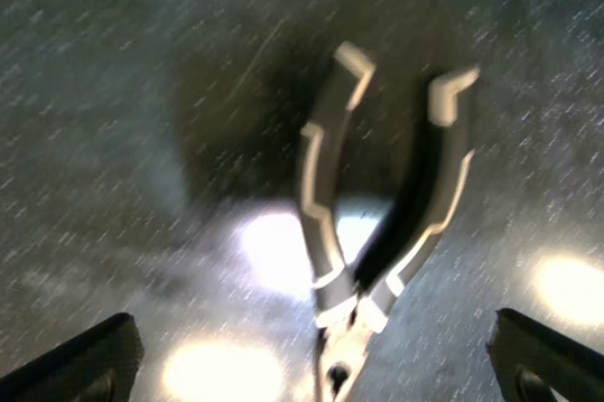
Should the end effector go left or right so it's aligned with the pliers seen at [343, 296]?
right
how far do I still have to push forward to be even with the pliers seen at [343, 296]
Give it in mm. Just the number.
36
